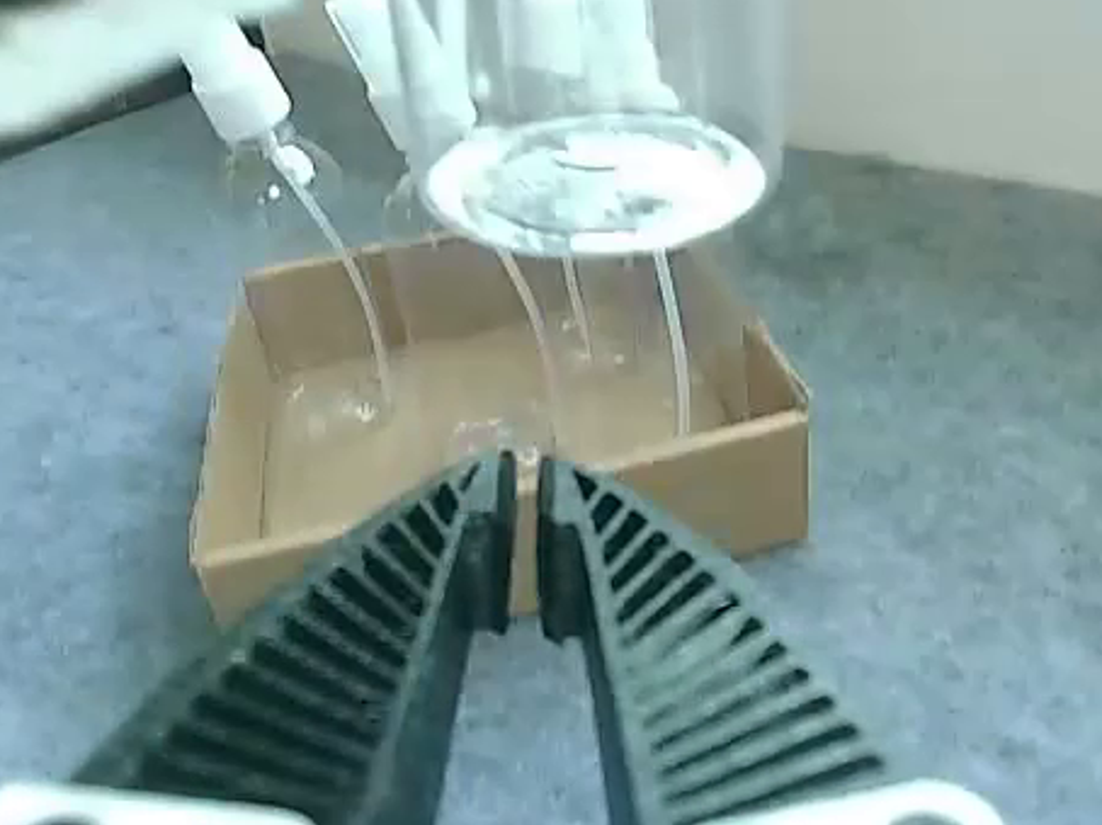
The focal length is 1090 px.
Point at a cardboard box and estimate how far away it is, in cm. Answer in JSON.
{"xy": [280, 486], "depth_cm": 33.8}
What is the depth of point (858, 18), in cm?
47.9
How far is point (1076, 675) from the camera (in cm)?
25.0
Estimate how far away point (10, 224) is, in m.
0.55
